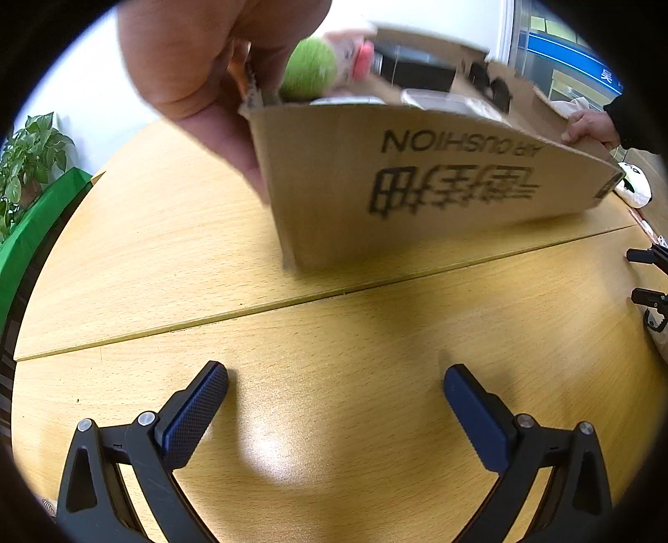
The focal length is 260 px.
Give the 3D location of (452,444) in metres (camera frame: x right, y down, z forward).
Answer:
(0.052, 0.069, 0.089)

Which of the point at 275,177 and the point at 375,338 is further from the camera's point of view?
the point at 375,338

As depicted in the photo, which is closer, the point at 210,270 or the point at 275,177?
the point at 275,177

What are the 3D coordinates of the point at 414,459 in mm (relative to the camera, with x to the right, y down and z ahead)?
(34, 72, 87)

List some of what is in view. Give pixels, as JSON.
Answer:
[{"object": "long cardboard box", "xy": [418, 176]}, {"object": "potted plant", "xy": [25, 167]}, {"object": "black box", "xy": [413, 71]}]

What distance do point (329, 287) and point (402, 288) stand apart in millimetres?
40

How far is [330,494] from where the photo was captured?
0.08 metres

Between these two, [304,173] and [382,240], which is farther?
[382,240]

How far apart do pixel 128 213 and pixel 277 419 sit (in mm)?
245

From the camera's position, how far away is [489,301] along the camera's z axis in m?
0.13

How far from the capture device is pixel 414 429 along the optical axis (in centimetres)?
9.5

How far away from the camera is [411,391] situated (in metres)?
0.10

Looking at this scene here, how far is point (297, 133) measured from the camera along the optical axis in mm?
77

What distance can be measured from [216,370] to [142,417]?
40mm

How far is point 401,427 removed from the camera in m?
0.10

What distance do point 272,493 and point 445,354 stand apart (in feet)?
0.34

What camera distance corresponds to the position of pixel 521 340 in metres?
0.12

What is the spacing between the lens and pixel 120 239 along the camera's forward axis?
16.7 cm
